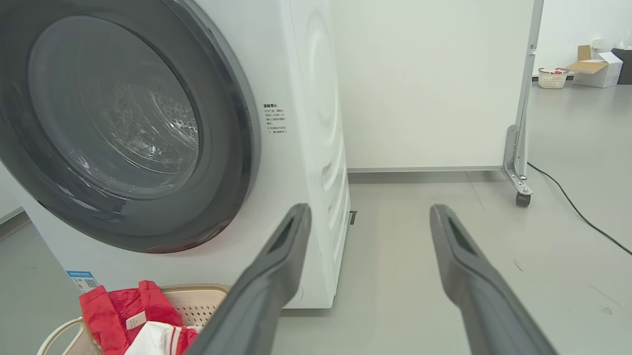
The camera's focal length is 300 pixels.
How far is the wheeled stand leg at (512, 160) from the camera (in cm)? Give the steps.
Real span ≈ 28.3 cm
Opposite edges: (507, 134), (522, 207)
Span in pixels = √((522 - 507)² + (207 - 134)²) = 75 px
Depth = focal length × real span / span in pixels = 300 × 28.3 / 75 = 113.2 cm
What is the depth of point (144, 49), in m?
0.42
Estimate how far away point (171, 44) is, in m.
0.40
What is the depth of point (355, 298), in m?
0.77
